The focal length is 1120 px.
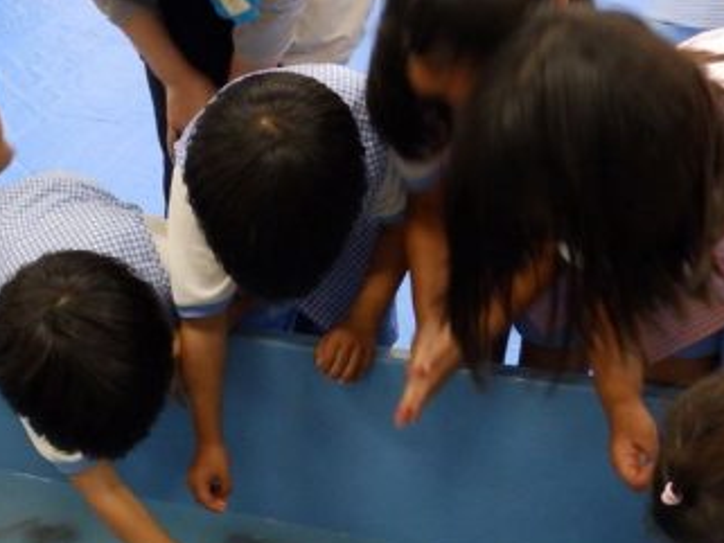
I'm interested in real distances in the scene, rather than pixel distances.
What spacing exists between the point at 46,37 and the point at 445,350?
6.90 feet

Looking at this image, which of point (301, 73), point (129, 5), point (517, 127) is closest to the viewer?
point (517, 127)

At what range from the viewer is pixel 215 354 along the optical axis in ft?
3.93

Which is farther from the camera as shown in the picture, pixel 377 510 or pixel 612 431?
pixel 377 510

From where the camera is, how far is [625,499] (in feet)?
4.04

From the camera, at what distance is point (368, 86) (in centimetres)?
108

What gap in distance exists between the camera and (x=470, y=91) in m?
0.95

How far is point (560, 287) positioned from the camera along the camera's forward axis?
3.53ft

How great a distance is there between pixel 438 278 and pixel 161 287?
0.99 feet

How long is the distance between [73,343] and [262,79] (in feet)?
1.04

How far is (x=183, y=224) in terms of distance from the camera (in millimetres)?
1110

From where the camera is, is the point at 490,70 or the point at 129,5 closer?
the point at 490,70

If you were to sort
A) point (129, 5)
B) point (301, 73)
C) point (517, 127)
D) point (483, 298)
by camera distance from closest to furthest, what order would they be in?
point (517, 127), point (483, 298), point (301, 73), point (129, 5)

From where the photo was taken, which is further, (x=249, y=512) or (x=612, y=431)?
(x=249, y=512)

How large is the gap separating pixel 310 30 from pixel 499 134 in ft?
2.19

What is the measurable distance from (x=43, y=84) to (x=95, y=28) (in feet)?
1.30

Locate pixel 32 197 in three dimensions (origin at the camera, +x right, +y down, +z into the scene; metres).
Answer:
(-0.39, -0.09, 1.31)

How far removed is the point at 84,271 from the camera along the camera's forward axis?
104 centimetres

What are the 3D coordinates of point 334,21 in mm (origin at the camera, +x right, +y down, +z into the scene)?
(-35, -311, 1430)

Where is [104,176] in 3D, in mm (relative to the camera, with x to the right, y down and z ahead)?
(-516, -188, 2245)

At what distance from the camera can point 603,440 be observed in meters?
1.20

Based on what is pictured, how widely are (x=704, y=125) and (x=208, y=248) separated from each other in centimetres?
47

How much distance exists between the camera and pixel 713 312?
3.79ft
